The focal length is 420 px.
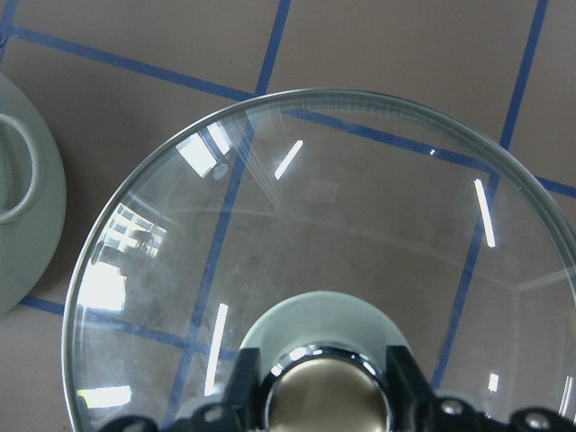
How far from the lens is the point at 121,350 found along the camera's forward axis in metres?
0.188

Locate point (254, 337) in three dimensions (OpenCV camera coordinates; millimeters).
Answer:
(-12, 38, 126)

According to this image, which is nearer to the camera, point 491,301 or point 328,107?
point 328,107

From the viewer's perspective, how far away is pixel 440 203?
372 mm

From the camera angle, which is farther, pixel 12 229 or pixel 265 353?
pixel 12 229

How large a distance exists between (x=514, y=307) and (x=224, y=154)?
30.2cm

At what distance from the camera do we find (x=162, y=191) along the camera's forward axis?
0.592 ft

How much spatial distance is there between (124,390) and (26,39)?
349 mm

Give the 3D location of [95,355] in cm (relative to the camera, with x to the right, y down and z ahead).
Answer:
(-8.5, 6.1, 17.9)

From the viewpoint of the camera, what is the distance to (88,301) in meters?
0.173

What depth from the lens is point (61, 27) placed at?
0.379 m

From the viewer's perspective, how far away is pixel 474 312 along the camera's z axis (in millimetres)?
389

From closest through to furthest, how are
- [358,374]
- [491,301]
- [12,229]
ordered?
[358,374] → [12,229] → [491,301]

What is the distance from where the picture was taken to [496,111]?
15.45 inches

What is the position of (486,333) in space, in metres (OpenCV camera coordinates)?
(0.179, 0.111, 0.385)

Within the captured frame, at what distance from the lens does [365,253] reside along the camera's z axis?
38.0 centimetres

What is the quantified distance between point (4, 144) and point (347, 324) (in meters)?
0.273

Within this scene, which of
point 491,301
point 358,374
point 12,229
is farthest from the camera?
point 491,301

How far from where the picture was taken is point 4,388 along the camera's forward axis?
0.389 meters

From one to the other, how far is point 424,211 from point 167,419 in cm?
26.0

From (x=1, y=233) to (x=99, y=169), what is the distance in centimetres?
11.8

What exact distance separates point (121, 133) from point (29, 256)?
5.18 inches

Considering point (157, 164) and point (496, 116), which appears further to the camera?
point (496, 116)
